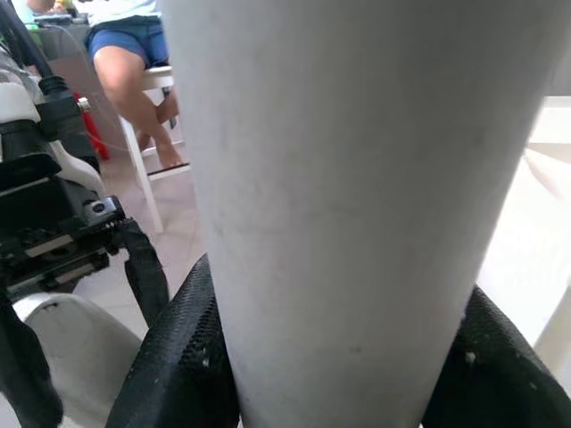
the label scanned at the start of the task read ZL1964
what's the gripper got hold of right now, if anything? it looks like it's holding or touching a smooth, light grey, tapered object right in front of the camera.
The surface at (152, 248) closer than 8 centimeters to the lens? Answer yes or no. No.
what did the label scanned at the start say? ZL1964
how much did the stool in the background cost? can't tell from the photo
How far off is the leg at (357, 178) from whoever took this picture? Approx. 4.6 centimeters.
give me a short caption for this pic wrist camera view with someone sitting behind
